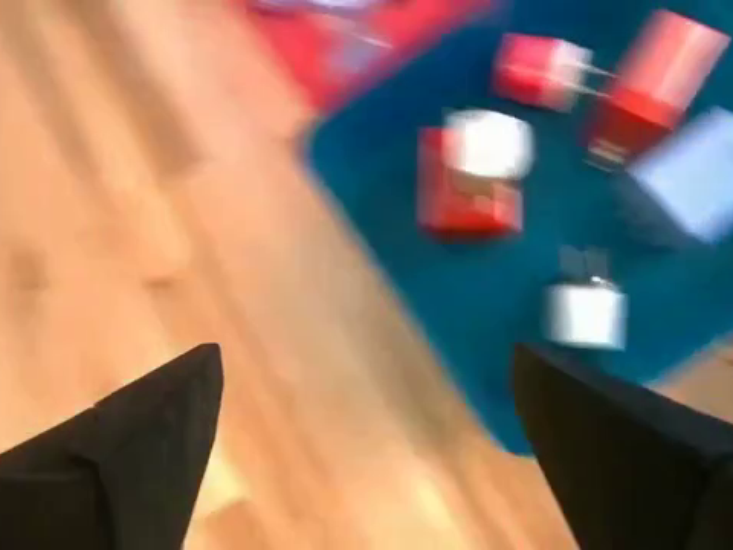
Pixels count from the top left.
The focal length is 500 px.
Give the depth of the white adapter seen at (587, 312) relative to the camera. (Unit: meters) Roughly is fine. 0.26 meters.
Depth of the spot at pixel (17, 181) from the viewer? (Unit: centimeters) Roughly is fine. Estimated at 34 centimeters.
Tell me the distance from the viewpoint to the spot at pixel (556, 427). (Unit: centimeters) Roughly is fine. 9 centimeters or so.
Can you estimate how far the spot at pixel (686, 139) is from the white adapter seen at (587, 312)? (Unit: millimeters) It's about 98 millimeters.
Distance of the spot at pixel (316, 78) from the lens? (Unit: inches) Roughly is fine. I'd say 13 inches.
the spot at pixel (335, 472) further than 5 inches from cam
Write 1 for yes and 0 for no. 1
